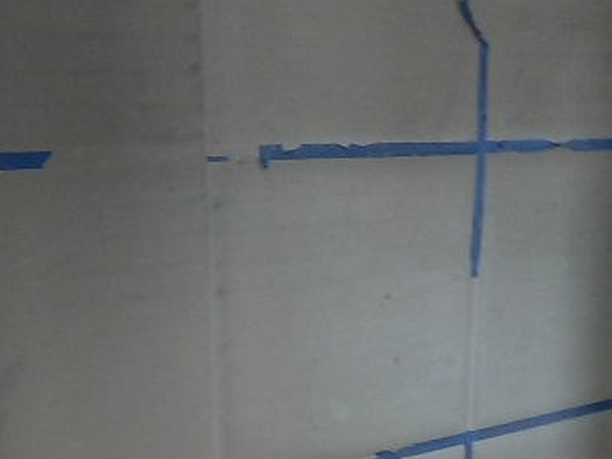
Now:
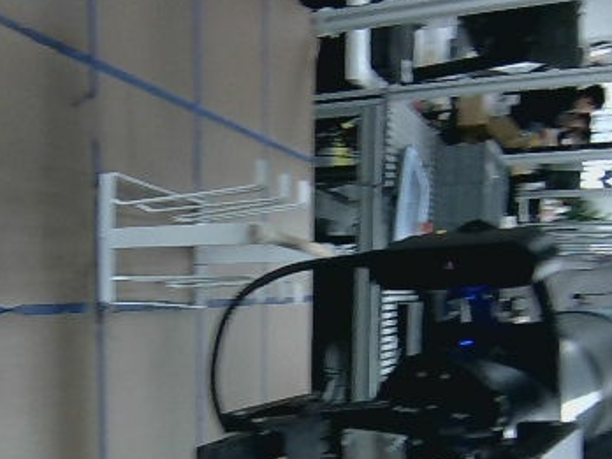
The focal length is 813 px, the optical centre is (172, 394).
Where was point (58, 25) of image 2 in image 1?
out of view
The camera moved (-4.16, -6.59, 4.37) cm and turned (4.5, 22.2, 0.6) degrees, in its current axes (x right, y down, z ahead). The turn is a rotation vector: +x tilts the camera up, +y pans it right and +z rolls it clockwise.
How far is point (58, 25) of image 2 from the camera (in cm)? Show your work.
Match in image 1: out of view, so can't triangulate
Depth by eye: about 52.9 cm
